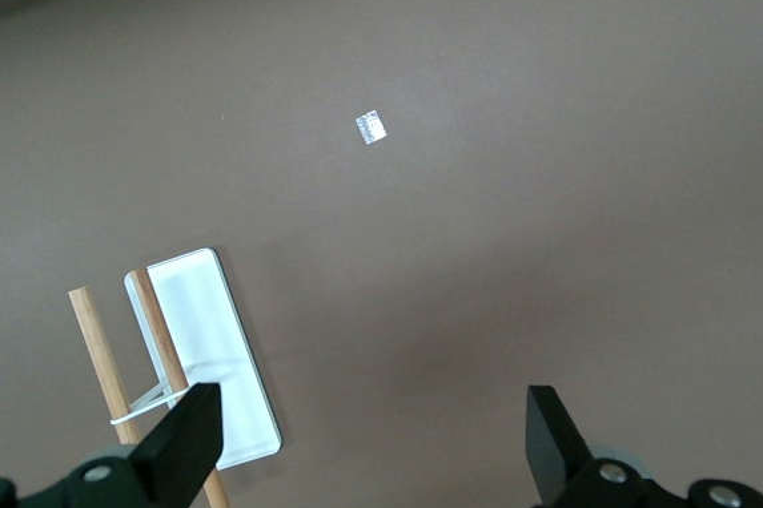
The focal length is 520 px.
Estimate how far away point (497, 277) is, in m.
0.56
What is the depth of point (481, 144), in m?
0.55
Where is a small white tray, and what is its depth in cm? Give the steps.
Position in the image: (189, 283)
Edge pixels: (180, 257), (252, 458)
Size in pixels = √((252 - 180)² + (458 - 257)²) = 214 px
Actual size ≈ 24.0 cm
Depth = focal length × actual size / size in pixels = 520 × 24.0 / 214 = 58.3 cm
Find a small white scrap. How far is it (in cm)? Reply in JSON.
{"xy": [370, 127], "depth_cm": 55.9}
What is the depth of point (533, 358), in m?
0.56
